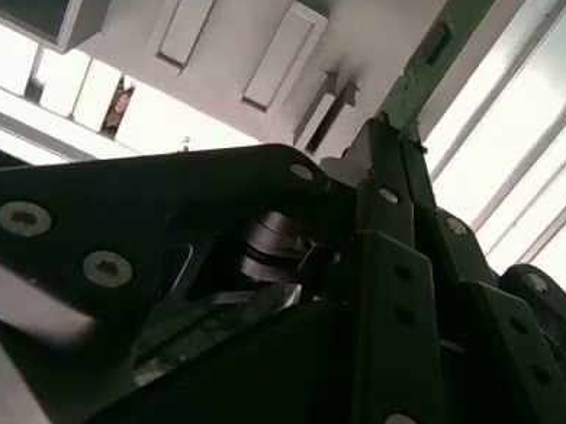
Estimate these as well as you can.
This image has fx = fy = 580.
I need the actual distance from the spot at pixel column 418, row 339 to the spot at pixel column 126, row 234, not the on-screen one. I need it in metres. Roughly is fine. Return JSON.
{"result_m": 0.04}

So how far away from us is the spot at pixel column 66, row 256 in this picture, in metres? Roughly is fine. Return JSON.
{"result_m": 0.08}

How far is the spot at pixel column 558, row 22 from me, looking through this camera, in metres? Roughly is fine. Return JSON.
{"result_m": 0.25}

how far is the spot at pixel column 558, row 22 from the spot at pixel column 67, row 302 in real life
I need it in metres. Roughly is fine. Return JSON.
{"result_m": 0.26}

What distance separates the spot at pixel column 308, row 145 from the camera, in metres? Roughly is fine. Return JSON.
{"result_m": 0.27}

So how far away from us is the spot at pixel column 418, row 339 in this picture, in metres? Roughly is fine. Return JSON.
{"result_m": 0.08}

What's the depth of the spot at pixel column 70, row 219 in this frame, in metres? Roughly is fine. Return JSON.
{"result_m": 0.08}

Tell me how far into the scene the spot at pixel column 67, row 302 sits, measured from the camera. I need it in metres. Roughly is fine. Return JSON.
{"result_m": 0.07}

